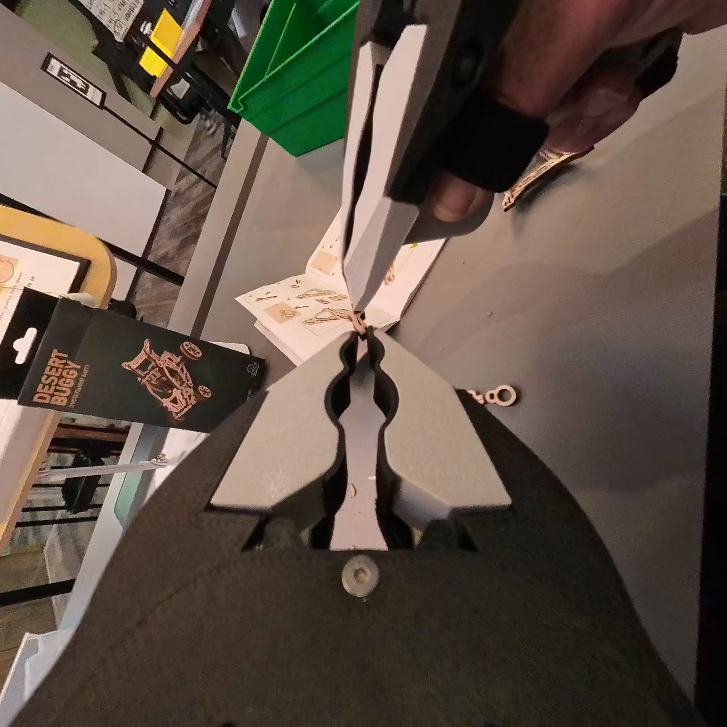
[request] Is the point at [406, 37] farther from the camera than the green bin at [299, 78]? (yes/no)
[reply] no
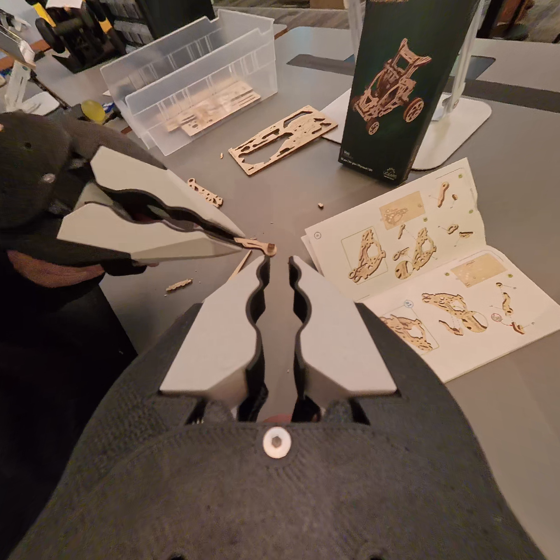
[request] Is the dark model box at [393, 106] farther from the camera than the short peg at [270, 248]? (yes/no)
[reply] yes
